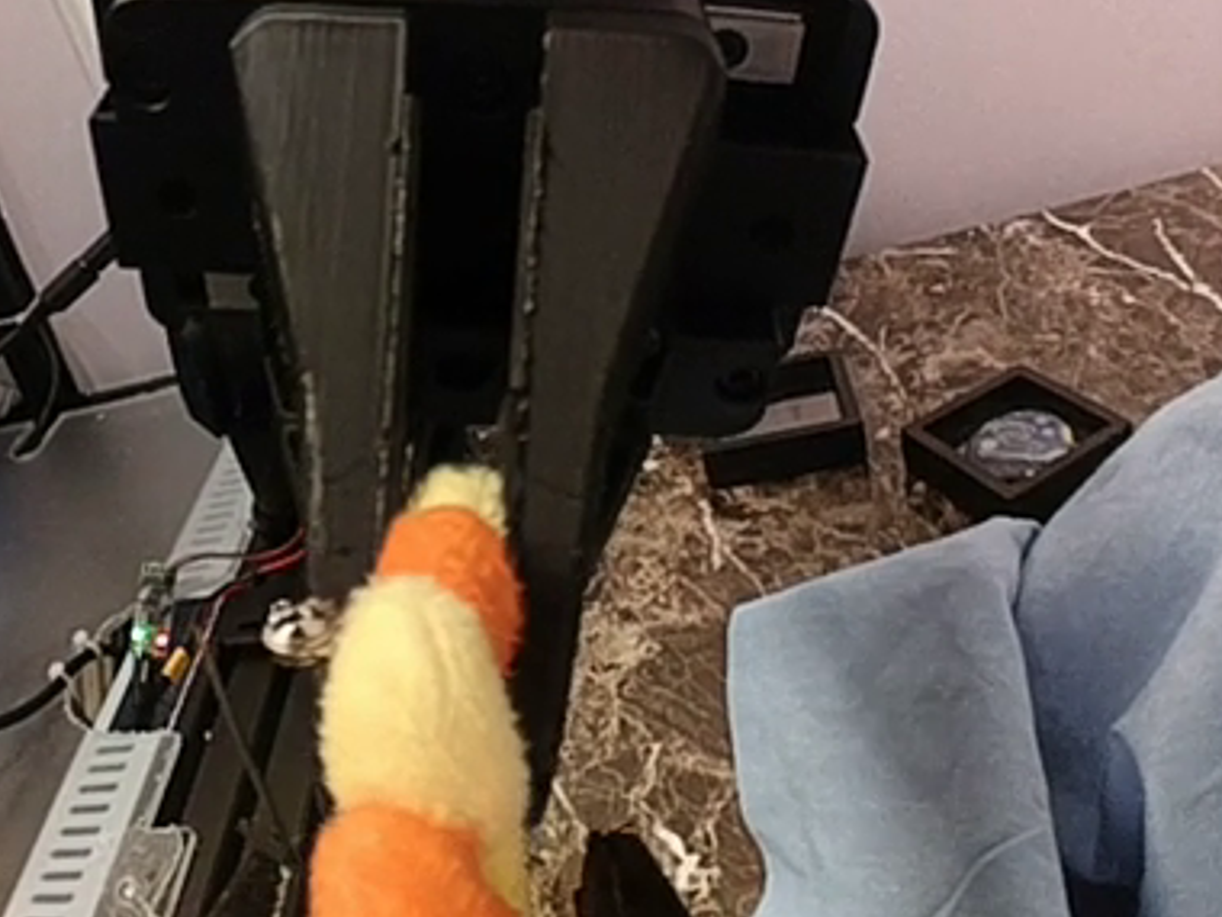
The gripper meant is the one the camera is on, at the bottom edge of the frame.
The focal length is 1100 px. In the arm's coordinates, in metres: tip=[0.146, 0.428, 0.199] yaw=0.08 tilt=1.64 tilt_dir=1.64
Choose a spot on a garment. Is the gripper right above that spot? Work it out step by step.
Garment: pixel (1220, 690)
Going straight down, the gripper lands at: (454, 880)
Offset right in the image ≈ 0.135 m
Offset up in the image ≈ 0.067 m
Image right, in the arm's axes = (cos(yaw), sin(yaw)) = (cos(0.08), sin(0.08)) = (0.997, 0.080)
Image up, in the arm's axes = (-sin(yaw), cos(yaw)) = (-0.080, 0.997)
Move = offset right × image right + offset up × image up = 0.135 × (0.997, 0.080) + 0.067 × (-0.080, 0.997) = (0.129, 0.078) m
Goal = tip + move = (0.146, 0.428) + (0.129, 0.078) = (0.275, 0.506) m
Distance to move = √(0.129² + 0.078²) = 0.151 m
Lined up (within 0.02 m)? 0.151 ≥ 0.02, so no
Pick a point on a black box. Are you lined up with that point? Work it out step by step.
Black box: pixel (940, 455)
Going straight down, the gripper lands at: (454, 880)
Offset right in the image ≈ 0.154 m
Offset up in the image ≈ 0.284 m
Image right, in the arm's axes = (cos(yaw), sin(yaw)) = (cos(0.08), sin(0.08)) = (0.997, 0.080)
Image up, in the arm's axes = (-sin(yaw), cos(yaw)) = (-0.080, 0.997)
Move = offset right × image right + offset up × image up = 0.154 × (0.997, 0.080) + 0.284 × (-0.080, 0.997) = (0.131, 0.295) m
Goal = tip + move = (0.146, 0.428) + (0.131, 0.295) = (0.277, 0.723) m
Distance to move = √(0.131² + 0.295²) = 0.323 m
Lined up (within 0.02 m)? 0.323 ≥ 0.02, so no
